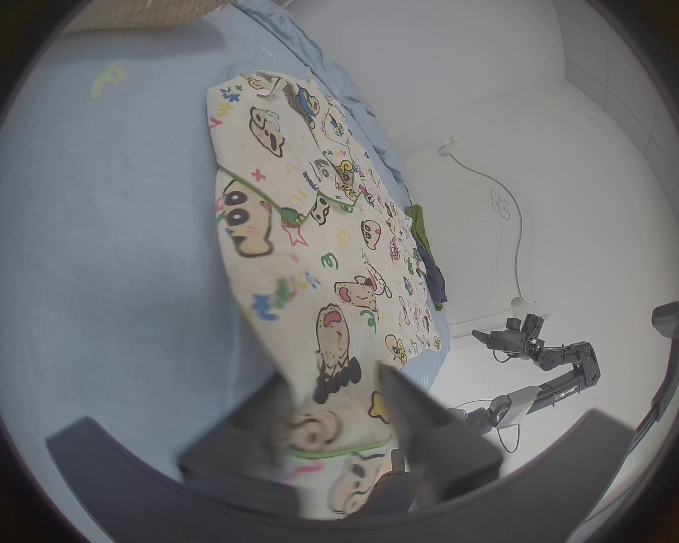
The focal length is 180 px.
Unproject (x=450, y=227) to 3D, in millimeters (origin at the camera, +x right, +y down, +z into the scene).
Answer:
(701, -273, 1032)

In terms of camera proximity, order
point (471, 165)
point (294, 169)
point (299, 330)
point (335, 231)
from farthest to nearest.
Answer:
1. point (471, 165)
2. point (335, 231)
3. point (294, 169)
4. point (299, 330)

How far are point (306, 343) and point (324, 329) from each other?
0.053 feet

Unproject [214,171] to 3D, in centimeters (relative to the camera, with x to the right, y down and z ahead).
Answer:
(-7.2, -5.7, 8.5)

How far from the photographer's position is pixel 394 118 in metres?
1.41

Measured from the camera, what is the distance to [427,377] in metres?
0.32

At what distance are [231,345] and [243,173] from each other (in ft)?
0.30

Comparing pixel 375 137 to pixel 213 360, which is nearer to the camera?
pixel 213 360

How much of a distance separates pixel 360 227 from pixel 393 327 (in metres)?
0.14

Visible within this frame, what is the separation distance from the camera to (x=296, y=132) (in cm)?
16.4

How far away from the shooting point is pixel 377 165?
23.47 inches

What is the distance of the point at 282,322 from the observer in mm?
78

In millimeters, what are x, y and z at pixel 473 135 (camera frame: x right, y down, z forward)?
(1061, -1078, 1041)

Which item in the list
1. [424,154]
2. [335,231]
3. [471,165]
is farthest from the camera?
[424,154]

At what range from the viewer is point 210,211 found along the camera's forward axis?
0.08 m

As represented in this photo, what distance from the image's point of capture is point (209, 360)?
6.1 centimetres

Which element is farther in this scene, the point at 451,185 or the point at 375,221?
the point at 451,185

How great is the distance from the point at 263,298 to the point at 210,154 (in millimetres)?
94

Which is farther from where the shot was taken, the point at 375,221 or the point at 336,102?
the point at 336,102

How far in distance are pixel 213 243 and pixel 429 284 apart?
27.34 inches

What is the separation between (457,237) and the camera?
994 millimetres

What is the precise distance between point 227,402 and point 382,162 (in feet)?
3.00

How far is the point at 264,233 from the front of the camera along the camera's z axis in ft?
0.29
